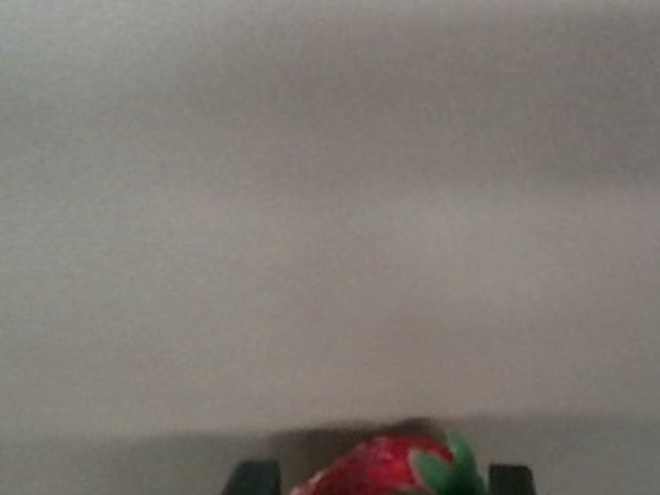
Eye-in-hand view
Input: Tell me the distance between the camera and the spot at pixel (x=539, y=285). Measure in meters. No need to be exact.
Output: 0.16 m
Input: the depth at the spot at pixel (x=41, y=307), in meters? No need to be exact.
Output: 0.17 m
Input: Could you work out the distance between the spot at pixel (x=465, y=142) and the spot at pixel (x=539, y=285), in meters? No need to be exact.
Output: 0.03 m
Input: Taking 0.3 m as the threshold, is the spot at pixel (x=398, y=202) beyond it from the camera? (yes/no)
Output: no
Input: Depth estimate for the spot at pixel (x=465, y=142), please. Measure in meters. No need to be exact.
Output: 0.15 m
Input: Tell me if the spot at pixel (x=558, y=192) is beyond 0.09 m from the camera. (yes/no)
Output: yes
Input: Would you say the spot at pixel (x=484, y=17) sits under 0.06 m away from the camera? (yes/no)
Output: no
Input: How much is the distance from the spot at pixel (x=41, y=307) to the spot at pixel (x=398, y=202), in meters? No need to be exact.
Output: 0.06 m
